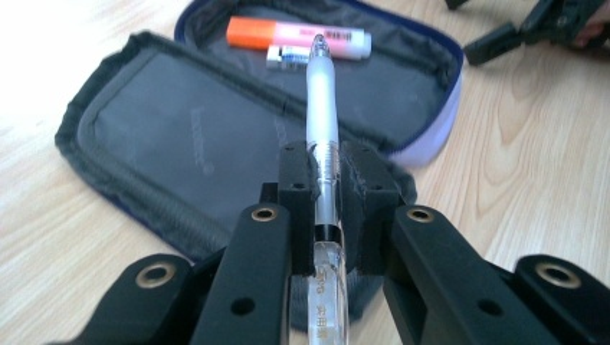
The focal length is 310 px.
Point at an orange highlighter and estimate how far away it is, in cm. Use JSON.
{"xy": [255, 33], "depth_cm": 25.6}
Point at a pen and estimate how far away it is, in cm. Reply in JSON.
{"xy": [327, 291], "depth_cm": 8.9}
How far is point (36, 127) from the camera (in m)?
0.221
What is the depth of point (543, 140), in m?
0.244
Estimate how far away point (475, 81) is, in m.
0.277
